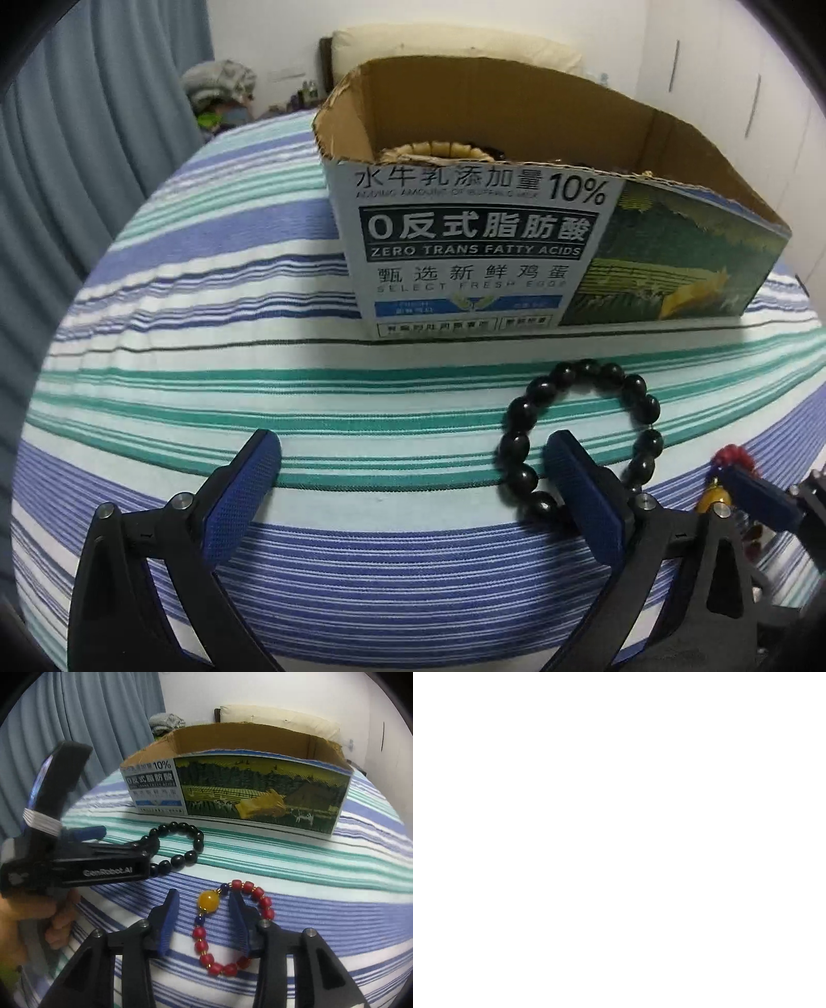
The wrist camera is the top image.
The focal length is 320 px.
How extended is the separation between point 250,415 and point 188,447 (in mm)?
35

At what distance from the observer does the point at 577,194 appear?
78mm

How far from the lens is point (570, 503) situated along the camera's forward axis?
8.3cm

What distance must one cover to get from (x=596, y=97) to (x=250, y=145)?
395mm

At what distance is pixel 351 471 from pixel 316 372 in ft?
0.145

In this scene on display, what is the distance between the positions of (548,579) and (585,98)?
32.9 centimetres

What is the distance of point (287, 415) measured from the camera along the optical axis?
4.57 inches

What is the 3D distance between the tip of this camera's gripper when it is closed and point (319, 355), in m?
0.048

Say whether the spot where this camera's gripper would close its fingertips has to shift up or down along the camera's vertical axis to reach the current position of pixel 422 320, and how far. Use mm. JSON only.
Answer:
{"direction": "up", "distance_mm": 43}

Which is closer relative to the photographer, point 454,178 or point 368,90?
point 454,178

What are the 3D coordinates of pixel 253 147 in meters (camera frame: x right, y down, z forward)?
(-0.195, -0.241, 0.306)

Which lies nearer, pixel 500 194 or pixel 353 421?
pixel 500 194

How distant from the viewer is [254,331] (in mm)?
140

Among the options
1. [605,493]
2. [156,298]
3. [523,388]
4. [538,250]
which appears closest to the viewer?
[605,493]

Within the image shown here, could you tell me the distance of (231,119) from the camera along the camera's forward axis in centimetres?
138.7

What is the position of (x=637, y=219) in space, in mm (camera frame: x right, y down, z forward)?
(79, -42, 84)

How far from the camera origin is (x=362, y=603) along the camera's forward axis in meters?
0.077

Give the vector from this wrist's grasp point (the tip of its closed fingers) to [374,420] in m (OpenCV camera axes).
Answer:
(-0.013, -0.006, -0.015)

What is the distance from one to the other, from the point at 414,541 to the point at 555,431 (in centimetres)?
6.2

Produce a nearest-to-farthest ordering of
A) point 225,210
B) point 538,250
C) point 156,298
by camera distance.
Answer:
point 538,250 < point 156,298 < point 225,210

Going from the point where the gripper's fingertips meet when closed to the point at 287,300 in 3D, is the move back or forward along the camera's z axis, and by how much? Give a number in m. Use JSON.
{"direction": "forward", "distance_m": 0.019}

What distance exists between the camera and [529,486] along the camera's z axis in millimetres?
93

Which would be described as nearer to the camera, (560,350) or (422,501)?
(422,501)

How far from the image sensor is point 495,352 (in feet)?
0.431

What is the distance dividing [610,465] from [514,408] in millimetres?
48

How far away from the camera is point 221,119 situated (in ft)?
4.367

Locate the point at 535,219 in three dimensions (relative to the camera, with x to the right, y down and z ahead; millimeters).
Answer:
(38, -37, 87)
